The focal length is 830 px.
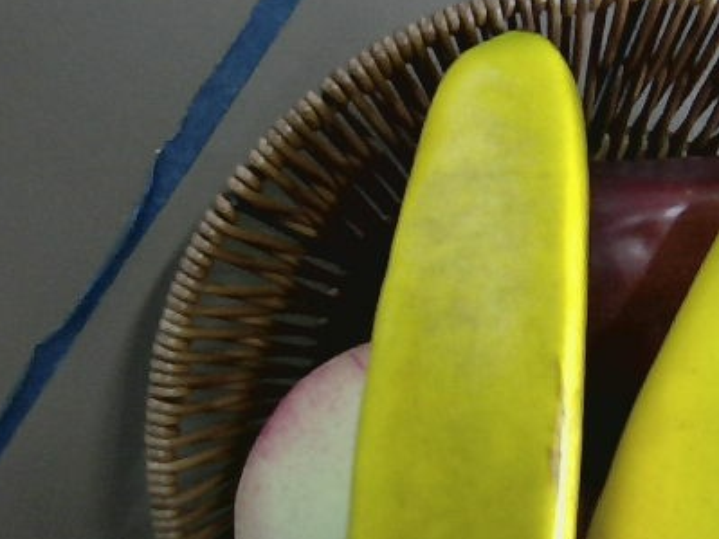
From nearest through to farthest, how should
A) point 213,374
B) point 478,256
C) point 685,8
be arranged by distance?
point 478,256, point 685,8, point 213,374

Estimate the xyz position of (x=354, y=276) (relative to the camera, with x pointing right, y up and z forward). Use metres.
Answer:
(-0.001, -0.002, 0.231)

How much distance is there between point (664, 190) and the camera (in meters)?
0.18

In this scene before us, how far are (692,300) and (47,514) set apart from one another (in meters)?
0.20

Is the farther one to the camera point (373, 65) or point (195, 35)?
point (195, 35)

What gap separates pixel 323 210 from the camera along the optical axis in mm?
218

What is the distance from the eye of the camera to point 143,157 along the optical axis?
24.3 cm

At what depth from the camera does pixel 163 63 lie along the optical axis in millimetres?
240

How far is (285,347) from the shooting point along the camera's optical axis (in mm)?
228

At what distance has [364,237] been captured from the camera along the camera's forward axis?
0.747 ft

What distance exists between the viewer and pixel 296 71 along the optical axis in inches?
9.43

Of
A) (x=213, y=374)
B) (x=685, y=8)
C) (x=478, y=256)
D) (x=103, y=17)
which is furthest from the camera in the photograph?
(x=103, y=17)

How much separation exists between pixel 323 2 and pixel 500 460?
0.15 m

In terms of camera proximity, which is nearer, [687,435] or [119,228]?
[687,435]

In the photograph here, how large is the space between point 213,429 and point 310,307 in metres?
0.04

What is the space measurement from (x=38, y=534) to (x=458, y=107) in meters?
0.19

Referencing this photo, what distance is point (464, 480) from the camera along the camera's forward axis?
0.14 m

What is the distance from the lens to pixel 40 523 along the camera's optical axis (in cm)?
25.7

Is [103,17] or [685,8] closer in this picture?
[685,8]

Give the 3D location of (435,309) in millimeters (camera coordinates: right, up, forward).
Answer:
(13, -7, 144)

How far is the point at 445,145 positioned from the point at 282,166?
61 mm

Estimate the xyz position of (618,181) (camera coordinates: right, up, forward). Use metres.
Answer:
(0.059, 0.020, 0.185)

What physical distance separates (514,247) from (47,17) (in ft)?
0.54
